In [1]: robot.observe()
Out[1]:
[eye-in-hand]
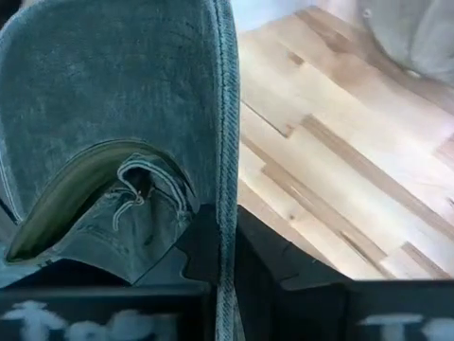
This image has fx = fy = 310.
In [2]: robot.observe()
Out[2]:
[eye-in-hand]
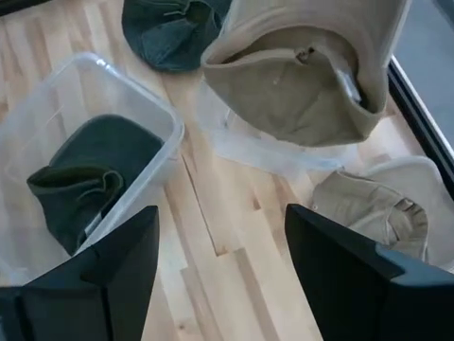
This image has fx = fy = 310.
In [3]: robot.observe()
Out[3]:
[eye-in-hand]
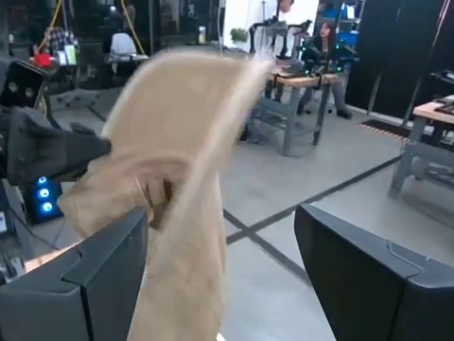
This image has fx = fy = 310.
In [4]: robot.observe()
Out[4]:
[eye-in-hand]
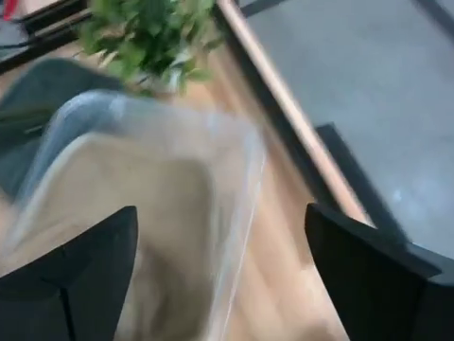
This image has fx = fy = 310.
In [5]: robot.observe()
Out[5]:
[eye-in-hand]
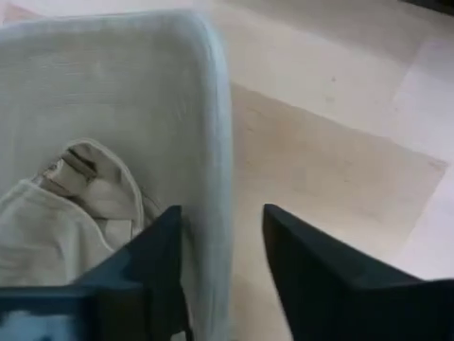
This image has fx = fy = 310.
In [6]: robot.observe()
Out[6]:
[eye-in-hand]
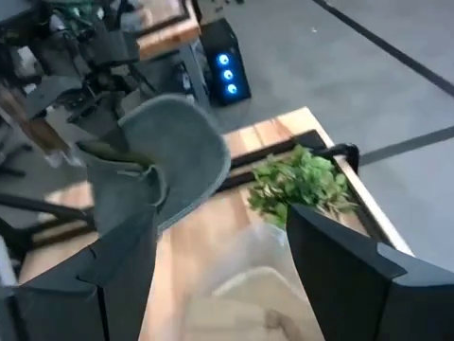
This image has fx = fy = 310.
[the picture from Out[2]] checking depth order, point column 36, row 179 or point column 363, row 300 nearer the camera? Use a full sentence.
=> Of the two, point column 36, row 179 and point column 363, row 300, the one nearest the camera is point column 363, row 300.
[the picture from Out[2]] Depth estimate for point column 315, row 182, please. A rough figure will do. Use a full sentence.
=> The depth of point column 315, row 182 is 49 cm.
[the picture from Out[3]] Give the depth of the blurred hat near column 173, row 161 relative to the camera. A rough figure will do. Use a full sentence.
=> The depth at the blurred hat near column 173, row 161 is 22 cm.
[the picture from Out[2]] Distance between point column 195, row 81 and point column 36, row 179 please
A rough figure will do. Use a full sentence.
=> From point column 195, row 81 to point column 36, row 179 it is 30 cm.
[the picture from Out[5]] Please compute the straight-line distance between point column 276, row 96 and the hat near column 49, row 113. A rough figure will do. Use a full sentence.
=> The hat near column 49, row 113 lies at a distance from point column 276, row 96 of about 12 cm.
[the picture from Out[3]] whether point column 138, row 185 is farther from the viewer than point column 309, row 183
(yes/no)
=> No.
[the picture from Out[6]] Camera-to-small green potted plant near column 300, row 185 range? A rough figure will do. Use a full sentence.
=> The estimated depth of the small green potted plant near column 300, row 185 from the camera is 48 cm.
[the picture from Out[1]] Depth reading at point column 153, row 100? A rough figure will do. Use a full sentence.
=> Point column 153, row 100 is at a depth of 18 cm.
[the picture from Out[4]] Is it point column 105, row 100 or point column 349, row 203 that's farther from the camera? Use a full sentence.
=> Between point column 105, row 100 and point column 349, row 203, the object deeper in the scene is point column 349, row 203.
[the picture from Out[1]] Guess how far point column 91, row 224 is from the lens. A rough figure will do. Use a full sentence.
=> Point column 91, row 224 has a depth from the camera of 17 cm.
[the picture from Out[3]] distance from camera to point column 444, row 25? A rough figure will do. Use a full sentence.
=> The distance from the camera to point column 444, row 25 is 395 cm.
